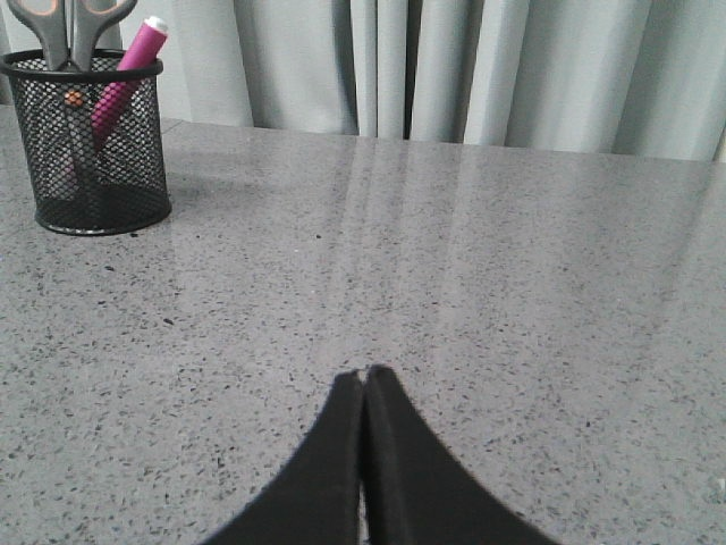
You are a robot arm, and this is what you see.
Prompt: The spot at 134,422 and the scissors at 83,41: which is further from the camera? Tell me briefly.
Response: The scissors at 83,41 is farther.

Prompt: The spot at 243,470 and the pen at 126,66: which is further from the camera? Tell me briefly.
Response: The pen at 126,66 is farther.

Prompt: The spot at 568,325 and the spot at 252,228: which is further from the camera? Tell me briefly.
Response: The spot at 252,228 is farther.

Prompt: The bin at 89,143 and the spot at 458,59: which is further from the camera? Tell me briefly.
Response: The spot at 458,59 is farther.

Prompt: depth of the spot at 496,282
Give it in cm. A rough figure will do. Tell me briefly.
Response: 32cm or so.

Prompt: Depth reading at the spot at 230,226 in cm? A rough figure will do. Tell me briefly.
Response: I'd say 37cm.

